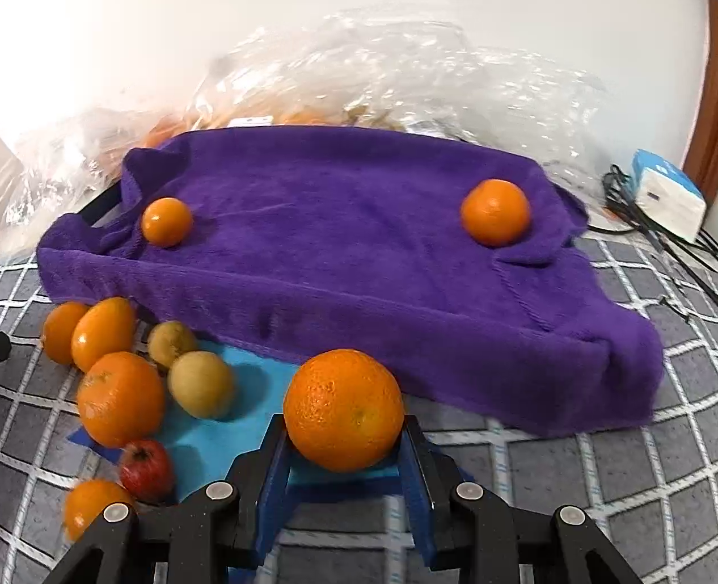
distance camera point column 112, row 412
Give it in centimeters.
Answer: 9.8
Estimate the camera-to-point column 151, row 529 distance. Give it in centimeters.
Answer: 5.5
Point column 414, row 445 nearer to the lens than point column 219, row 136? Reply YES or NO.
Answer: YES
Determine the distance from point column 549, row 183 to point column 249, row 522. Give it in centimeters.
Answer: 27.1
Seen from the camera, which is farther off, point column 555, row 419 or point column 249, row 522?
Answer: point column 555, row 419
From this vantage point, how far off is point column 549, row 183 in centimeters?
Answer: 22.8
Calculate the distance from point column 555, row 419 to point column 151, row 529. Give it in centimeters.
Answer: 14.2
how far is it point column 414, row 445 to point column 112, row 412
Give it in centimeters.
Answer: 10.6
